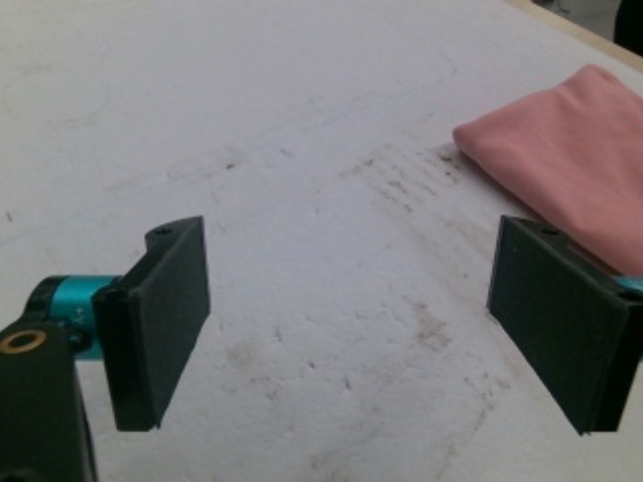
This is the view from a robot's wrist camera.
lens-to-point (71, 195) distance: 7.2 inches.
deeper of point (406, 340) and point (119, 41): Point (119, 41).
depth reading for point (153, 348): 2.9 inches.
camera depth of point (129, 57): 10.3 inches.
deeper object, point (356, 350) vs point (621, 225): Point (621, 225).
